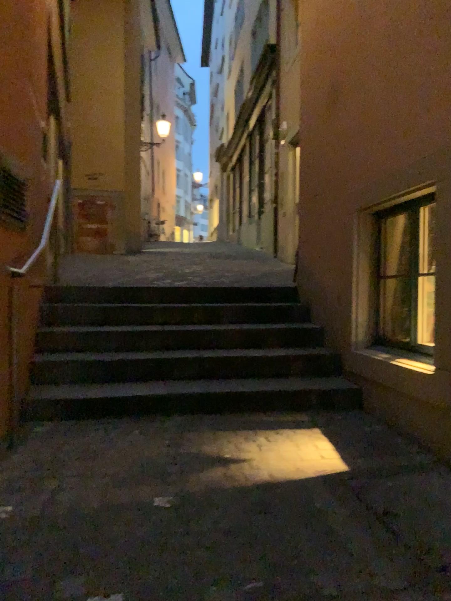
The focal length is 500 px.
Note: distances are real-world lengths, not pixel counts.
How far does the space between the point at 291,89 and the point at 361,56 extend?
1.55 m

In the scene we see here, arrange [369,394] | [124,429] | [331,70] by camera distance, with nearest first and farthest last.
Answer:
[124,429], [369,394], [331,70]

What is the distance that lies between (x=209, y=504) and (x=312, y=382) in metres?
1.67

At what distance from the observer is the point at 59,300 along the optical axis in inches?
162

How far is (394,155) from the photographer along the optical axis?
273cm

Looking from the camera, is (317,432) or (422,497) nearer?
(422,497)

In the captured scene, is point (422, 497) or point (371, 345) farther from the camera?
point (371, 345)

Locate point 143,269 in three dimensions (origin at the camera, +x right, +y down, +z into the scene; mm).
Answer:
(-795, -234, 4898)

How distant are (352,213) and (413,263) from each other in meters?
0.67

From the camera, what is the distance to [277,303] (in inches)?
172

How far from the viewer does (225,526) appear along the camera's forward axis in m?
1.76

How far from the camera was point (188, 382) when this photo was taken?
10.7ft

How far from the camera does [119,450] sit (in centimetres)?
245

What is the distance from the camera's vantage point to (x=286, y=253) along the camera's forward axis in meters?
4.93

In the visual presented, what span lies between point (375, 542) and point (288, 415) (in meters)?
1.34

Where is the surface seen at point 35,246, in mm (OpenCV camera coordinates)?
(-1113, -279, 2943)

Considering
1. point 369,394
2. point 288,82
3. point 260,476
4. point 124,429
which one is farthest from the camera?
point 288,82

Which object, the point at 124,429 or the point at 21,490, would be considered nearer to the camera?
the point at 21,490

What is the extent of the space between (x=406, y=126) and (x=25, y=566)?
255 centimetres

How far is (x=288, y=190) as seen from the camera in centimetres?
472

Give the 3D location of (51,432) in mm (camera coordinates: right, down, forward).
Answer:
(-929, 743, 2691)

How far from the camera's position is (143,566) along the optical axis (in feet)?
4.98

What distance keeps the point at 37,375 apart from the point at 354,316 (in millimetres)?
2134
